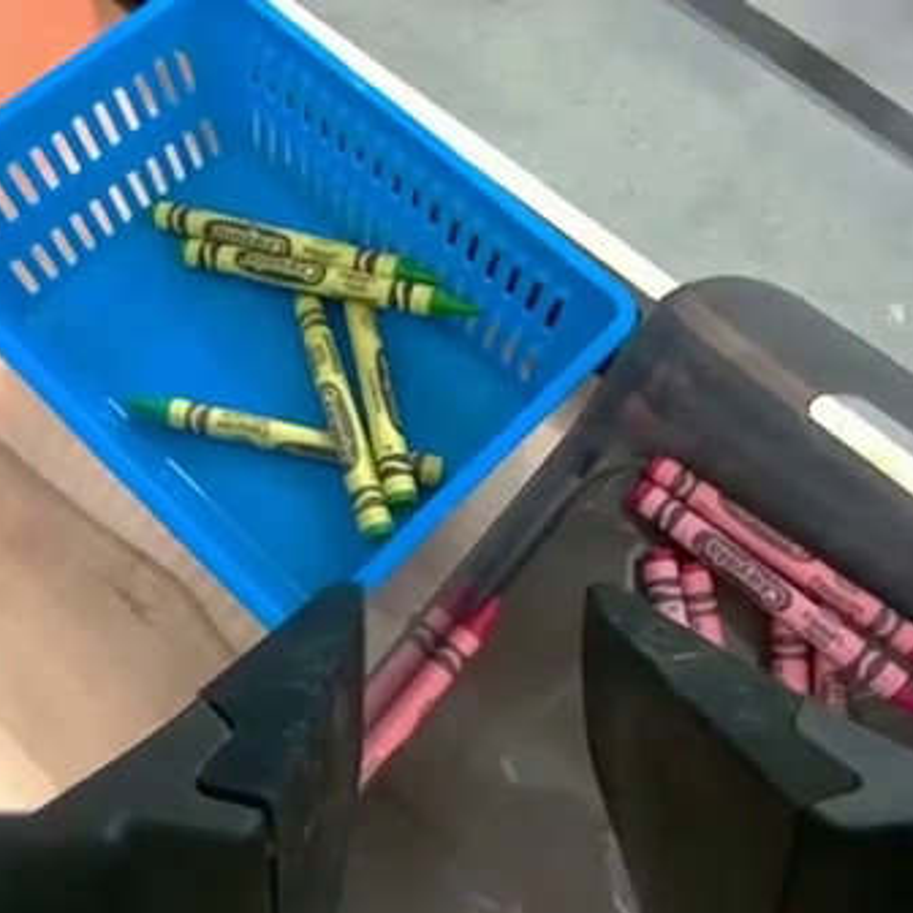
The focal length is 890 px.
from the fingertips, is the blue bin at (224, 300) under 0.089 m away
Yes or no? No.
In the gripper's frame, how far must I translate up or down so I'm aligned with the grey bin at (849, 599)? Down by 0.051 m.
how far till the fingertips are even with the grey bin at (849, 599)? About 0.104 m.
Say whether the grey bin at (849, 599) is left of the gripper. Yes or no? No.
